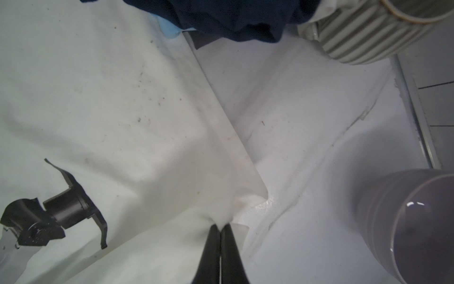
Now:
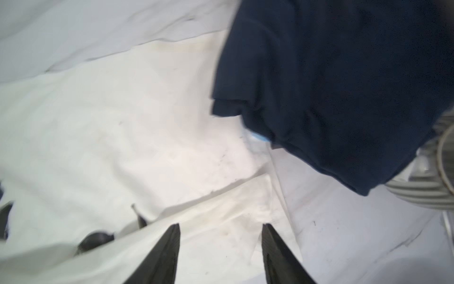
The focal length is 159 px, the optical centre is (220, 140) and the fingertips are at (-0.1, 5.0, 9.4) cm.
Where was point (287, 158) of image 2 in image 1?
[216, 57]
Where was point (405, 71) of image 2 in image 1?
out of view
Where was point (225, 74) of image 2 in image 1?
out of view
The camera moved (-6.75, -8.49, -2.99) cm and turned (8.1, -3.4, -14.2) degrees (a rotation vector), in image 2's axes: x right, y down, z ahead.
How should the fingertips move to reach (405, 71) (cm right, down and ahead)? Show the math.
Match in image 1: out of view, so can't triangulate
Depth: about 12.7 cm
Right of the camera: about 14.8 cm
Down from the camera: about -5.2 cm
Offset = (right, down, depth) - fingertips = (14.8, -5.2, 12.7) - (-0.1, 5.0, 9.4) = (14.9, -10.2, 3.3) cm
Between the fingers? no
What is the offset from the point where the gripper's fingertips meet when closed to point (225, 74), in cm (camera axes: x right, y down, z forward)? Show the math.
Match in image 1: out of view, so can't triangulate
Depth: about 14.8 cm
Right of the camera: about 0.5 cm
Down from the camera: about -5.7 cm
Offset = (right, down, depth) - fingertips = (0.5, -5.7, 14.8) - (-0.1, 5.0, 9.4) = (0.6, -10.7, 5.4) cm
Between the fingers? no
